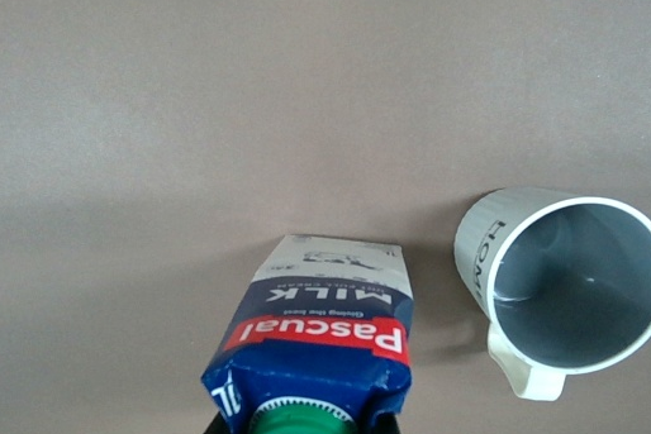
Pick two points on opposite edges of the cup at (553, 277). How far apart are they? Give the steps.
Actual size ≈ 8.0 cm
Edge pixels: (486, 317), (650, 221)
Size in pixels = √((650 - 486)² + (317 - 221)²) = 190 px
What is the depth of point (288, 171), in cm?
30.8
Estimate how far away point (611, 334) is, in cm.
23.7
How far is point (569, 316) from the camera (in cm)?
27.5
